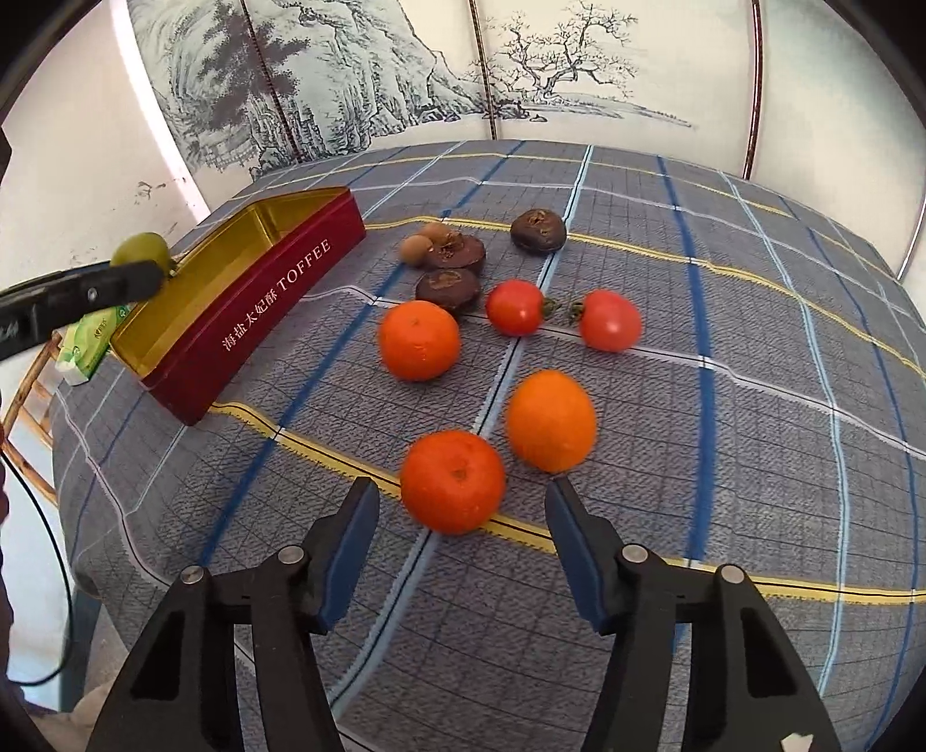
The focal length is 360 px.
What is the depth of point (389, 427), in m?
0.171
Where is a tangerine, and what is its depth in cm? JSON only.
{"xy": [551, 424], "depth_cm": 12.6}
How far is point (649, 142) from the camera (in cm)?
44.8
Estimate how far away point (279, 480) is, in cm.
16.1
